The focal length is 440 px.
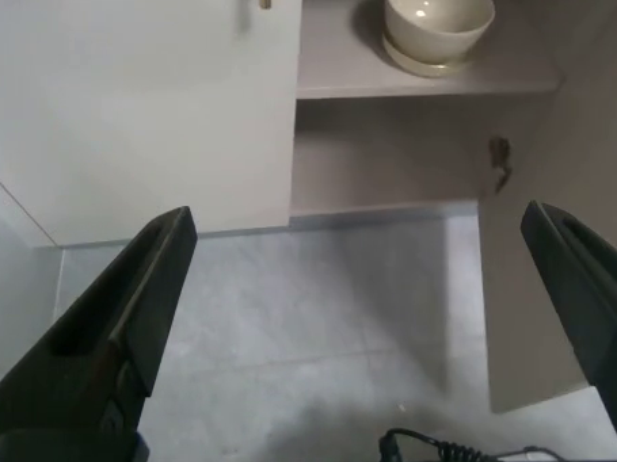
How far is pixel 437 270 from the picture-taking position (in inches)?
36.57

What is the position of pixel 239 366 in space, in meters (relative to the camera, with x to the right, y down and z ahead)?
(-0.122, 0.243, 0.797)

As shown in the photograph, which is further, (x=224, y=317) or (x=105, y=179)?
(x=224, y=317)

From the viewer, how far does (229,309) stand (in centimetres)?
85.0

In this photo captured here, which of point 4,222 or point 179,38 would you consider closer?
point 179,38

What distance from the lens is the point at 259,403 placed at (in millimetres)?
768

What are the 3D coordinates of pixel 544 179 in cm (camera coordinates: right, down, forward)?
(36.4, -7.9, 66.5)

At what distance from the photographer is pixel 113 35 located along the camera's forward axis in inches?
17.71

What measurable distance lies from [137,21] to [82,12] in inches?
1.90

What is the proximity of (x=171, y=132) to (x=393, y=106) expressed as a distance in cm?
55.6

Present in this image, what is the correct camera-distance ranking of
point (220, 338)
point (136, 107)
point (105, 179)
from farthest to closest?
point (220, 338)
point (105, 179)
point (136, 107)

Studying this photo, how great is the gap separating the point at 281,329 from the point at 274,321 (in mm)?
21

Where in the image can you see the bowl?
(440, 21)

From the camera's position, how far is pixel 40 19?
427mm

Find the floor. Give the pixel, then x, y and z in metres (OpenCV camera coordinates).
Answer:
(301, 327), at (-0.011, 0.183, 0.845)

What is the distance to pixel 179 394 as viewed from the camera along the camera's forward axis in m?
0.77

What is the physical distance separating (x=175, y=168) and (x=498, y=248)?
57.1 cm

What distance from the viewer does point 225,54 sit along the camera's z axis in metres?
0.49

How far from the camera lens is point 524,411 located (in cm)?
79.2
